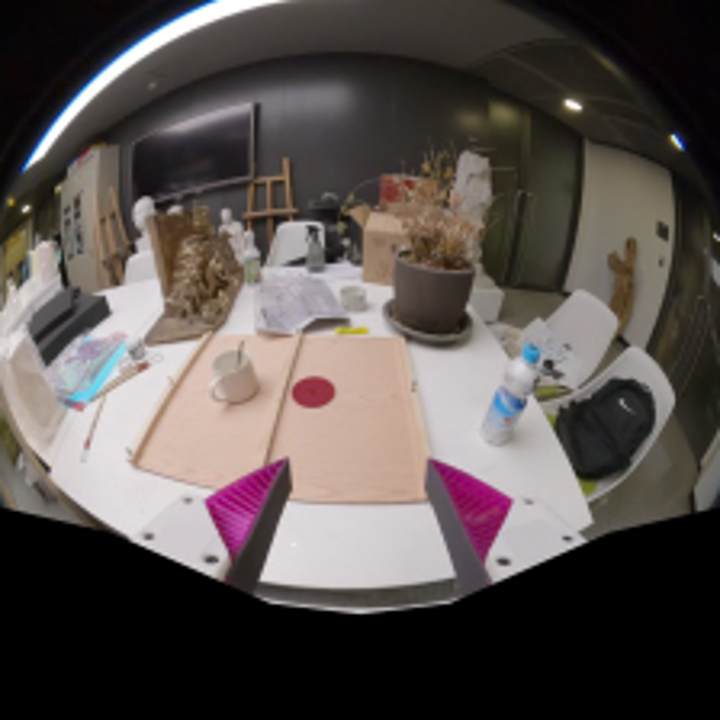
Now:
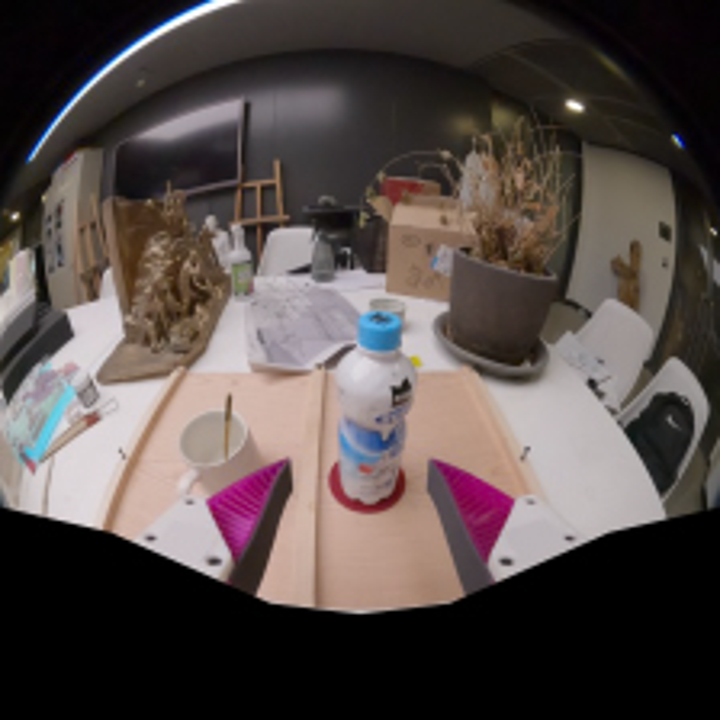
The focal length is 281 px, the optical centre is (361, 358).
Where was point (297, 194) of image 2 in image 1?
[305, 189]
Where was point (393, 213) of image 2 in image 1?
[368, 220]
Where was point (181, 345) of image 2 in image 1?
[210, 317]
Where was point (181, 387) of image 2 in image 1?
[210, 343]
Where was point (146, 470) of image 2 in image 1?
[185, 390]
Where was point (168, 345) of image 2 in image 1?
[201, 317]
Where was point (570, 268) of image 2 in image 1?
[568, 261]
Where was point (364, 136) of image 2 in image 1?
[366, 135]
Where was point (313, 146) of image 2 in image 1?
[319, 144]
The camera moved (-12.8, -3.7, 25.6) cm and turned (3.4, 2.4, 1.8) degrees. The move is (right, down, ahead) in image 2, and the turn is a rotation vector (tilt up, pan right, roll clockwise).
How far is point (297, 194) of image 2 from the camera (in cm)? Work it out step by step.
In image 1: (305, 189)
Lens distortion: too large to triangulate
Depth ≈ 203.5 cm
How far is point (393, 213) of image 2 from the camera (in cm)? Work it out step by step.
In image 1: (368, 220)
Lens distortion: too large to triangulate
Depth ≈ 75.2 cm
